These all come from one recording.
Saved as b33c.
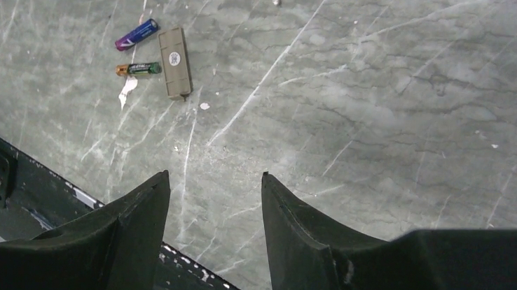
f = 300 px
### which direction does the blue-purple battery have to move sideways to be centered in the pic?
right

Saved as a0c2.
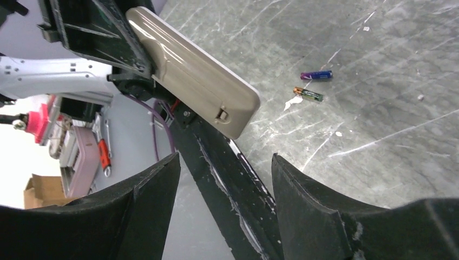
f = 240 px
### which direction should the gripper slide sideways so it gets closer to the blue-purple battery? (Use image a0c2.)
right

